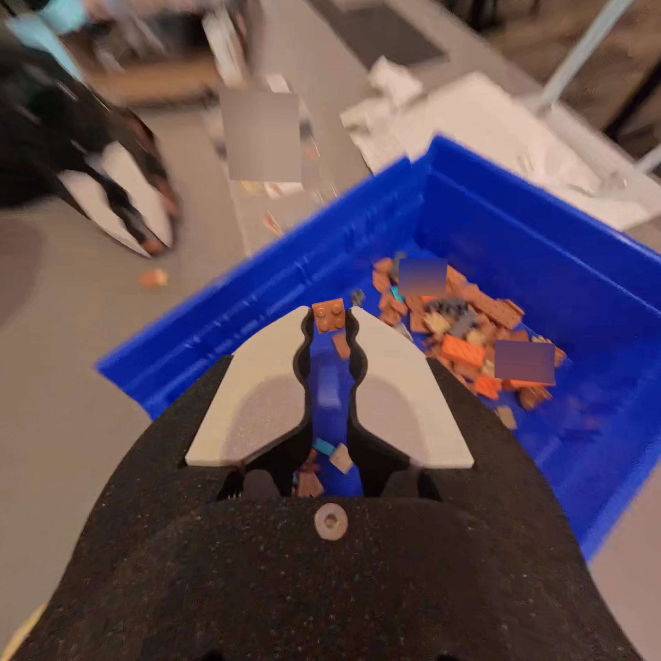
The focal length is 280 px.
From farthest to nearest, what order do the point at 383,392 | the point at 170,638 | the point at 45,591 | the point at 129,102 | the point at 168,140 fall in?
the point at 129,102 > the point at 168,140 > the point at 45,591 > the point at 383,392 > the point at 170,638

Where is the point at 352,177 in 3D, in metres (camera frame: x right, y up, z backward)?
(0.027, 0.189, -0.342)

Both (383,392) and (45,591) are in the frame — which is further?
(45,591)

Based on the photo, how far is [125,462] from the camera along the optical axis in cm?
6.2

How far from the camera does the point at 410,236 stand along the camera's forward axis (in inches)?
11.31

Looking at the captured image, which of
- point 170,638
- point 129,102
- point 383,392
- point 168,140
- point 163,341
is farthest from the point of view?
point 129,102

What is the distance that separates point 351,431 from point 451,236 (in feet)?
0.781

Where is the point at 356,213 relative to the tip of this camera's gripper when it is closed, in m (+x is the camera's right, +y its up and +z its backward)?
(0.020, 0.078, -0.065)

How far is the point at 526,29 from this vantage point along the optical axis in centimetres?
198.8

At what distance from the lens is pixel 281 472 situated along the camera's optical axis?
0.073 metres

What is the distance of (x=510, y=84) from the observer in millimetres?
394

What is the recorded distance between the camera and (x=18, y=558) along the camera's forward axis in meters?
0.207

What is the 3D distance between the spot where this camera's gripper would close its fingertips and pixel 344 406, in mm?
117

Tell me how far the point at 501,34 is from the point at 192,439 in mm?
3122

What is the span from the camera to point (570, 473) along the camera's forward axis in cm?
14.3

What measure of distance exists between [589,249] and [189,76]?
1.949ft

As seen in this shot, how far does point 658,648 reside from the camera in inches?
6.69

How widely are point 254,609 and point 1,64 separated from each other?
331mm

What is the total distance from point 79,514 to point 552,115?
0.646 metres

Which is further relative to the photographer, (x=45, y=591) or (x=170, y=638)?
(x=45, y=591)

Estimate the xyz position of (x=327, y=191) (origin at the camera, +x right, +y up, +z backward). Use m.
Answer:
(-0.004, 0.166, -0.332)

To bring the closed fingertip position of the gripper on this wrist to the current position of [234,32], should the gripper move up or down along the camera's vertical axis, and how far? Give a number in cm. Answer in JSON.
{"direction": "up", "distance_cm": 42.9}

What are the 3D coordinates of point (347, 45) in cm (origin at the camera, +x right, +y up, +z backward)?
(2.8, 47.7, -46.5)

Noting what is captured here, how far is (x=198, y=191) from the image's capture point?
0.348m

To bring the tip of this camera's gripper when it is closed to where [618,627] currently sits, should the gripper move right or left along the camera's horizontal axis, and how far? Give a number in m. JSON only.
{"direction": "right", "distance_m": 0.044}

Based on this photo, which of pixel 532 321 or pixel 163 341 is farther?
pixel 532 321

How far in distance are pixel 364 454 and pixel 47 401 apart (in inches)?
12.72
